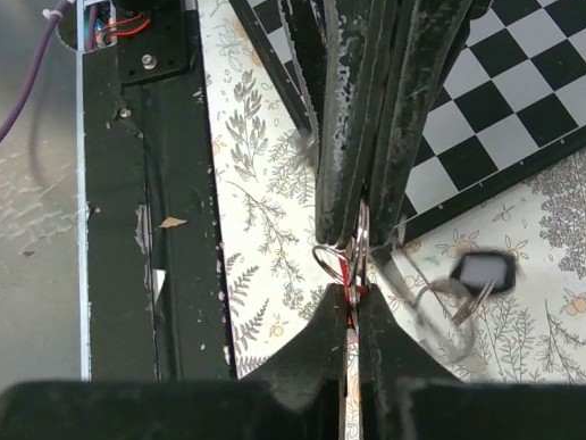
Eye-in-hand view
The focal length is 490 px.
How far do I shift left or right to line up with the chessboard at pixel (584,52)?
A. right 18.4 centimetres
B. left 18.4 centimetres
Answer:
A. right 18.4 centimetres
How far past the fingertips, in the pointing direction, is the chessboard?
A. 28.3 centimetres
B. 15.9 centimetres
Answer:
A. 28.3 centimetres
